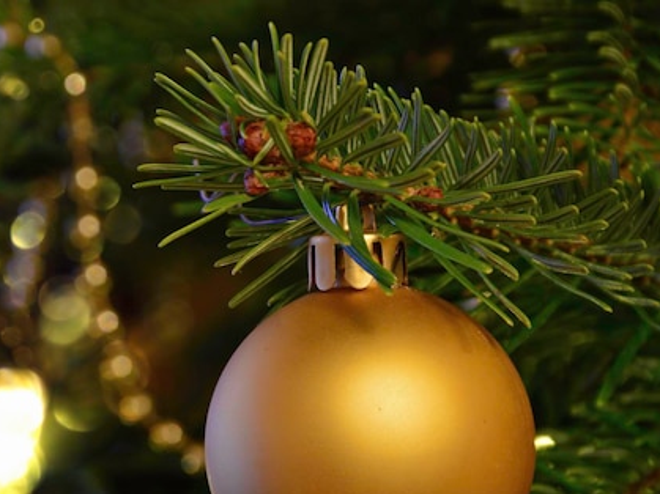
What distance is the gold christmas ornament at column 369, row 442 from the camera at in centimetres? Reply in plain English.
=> The camera is 26.9 cm from the gold christmas ornament at column 369, row 442.
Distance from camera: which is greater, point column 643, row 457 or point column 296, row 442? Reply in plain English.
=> Point column 643, row 457 is more distant.
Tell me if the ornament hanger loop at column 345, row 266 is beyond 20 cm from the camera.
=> yes
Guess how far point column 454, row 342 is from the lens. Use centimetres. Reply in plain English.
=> 27.8 cm.
